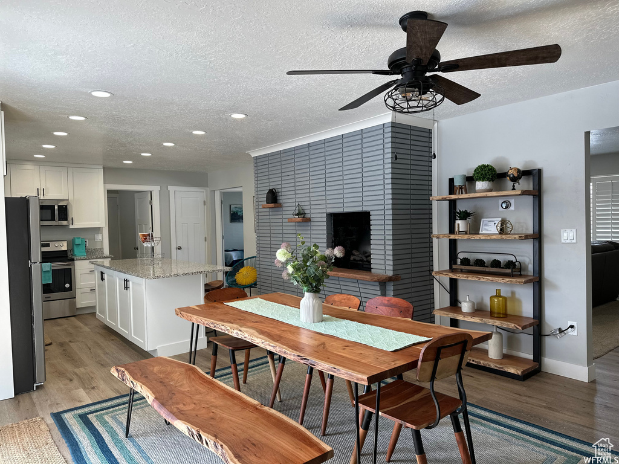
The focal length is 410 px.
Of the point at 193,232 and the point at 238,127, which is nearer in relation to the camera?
the point at 238,127

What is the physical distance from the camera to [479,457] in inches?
89.0

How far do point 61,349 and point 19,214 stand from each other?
1.85 metres

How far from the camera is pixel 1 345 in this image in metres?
3.12

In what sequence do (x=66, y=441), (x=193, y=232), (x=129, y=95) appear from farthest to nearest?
(x=193, y=232)
(x=129, y=95)
(x=66, y=441)

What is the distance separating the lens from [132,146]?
5176 mm

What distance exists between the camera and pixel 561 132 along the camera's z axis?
331 cm

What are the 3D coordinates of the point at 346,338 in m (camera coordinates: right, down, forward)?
(0.19, 0.54, 2.12)

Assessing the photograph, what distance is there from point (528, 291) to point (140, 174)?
6.36 m

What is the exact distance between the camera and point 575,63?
2629 millimetres

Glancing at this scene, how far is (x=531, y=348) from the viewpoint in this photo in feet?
11.7

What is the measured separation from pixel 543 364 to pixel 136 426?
3.19 m

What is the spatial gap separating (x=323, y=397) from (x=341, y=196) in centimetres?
218

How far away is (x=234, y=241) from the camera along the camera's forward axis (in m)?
8.69

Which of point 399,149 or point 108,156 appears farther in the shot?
point 108,156

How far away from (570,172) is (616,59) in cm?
93

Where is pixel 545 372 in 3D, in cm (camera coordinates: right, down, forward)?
(198, 118, 346)

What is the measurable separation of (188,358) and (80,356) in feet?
3.75

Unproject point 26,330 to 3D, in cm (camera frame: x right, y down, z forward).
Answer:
(-224, 78, 328)

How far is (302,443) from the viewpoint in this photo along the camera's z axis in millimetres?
1553

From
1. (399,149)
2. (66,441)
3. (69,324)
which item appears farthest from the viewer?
(69,324)

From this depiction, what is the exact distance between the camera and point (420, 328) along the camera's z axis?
229 cm

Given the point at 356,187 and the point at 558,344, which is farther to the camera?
the point at 356,187
